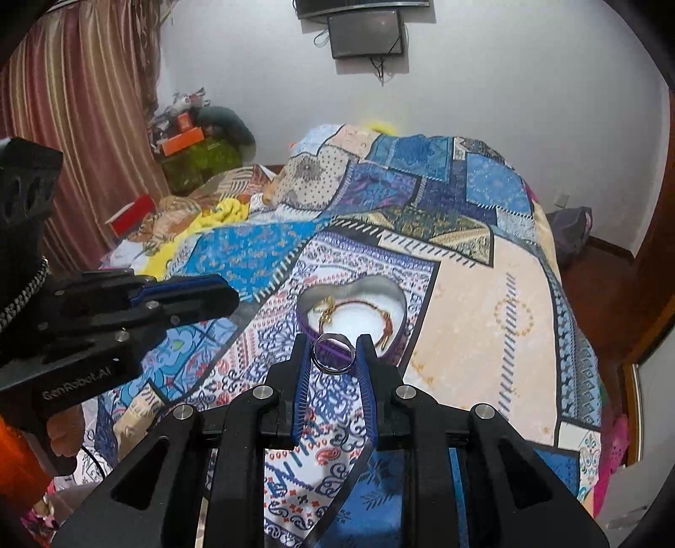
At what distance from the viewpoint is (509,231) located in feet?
1.578

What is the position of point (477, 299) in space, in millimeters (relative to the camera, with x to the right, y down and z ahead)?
(168, 24, 261)

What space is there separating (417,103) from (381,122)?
0.244 metres

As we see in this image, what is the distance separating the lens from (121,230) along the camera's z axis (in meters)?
0.944

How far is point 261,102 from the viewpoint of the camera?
4.679 ft

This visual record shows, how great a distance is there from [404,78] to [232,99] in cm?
119.7

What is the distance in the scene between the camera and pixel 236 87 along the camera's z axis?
1.385 metres

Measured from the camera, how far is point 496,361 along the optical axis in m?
0.203

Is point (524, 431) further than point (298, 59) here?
No

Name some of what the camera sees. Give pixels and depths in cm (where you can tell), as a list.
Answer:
- dark screen [364, 33]
- patchwork bedspread [472, 304]: 25.7 cm
- box [367, 289]: 25.1 cm
- wide silver ring [335, 371]

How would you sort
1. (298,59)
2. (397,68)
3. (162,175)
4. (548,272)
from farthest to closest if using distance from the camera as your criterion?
1. (162,175)
2. (298,59)
3. (397,68)
4. (548,272)

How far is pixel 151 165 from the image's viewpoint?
4.782 ft

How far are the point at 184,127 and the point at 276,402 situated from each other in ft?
5.770

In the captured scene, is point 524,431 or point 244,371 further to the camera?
point 244,371

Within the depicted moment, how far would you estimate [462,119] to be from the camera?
1083 mm

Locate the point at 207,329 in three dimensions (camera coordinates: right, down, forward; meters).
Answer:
(-0.131, 0.054, 0.257)

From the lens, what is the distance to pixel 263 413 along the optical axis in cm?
7.0

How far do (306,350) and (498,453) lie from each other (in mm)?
83
